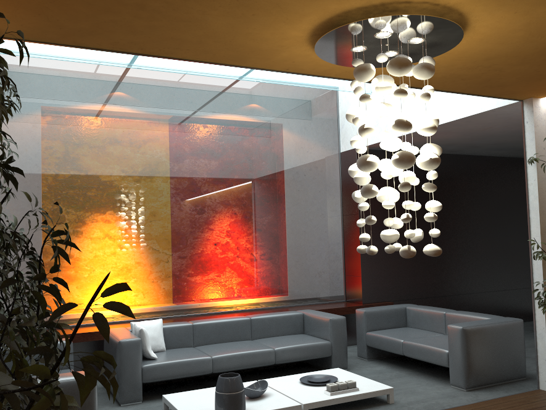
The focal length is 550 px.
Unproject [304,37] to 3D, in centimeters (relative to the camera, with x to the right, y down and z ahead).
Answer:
(22, -115, 378)

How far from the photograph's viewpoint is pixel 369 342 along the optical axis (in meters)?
7.05

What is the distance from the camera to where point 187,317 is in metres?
7.51

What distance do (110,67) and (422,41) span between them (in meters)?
4.97

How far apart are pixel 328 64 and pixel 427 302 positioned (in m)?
5.66

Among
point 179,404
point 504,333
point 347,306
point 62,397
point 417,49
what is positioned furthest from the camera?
point 347,306

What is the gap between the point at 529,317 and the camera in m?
9.87

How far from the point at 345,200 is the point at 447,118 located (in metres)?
2.47

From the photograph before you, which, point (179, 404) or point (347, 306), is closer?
point (179, 404)

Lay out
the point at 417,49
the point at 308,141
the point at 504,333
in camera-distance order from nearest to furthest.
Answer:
the point at 417,49, the point at 504,333, the point at 308,141

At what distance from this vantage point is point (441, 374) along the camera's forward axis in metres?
6.31

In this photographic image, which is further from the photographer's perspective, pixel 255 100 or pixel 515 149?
pixel 515 149

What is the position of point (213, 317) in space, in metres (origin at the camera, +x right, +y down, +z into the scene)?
(-0.81, 1.53, 7.42)

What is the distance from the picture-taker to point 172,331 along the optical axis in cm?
643

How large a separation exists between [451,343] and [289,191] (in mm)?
3607

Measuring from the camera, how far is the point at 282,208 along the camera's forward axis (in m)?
8.40

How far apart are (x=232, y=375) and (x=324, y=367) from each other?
222 cm

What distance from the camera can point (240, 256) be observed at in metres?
8.04

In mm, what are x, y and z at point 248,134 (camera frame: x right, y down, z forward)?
(-361, -1062, 8252)

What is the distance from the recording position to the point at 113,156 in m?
7.37

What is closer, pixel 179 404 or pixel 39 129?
pixel 179 404

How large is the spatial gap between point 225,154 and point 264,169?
2.15 feet

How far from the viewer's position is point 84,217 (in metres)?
7.15
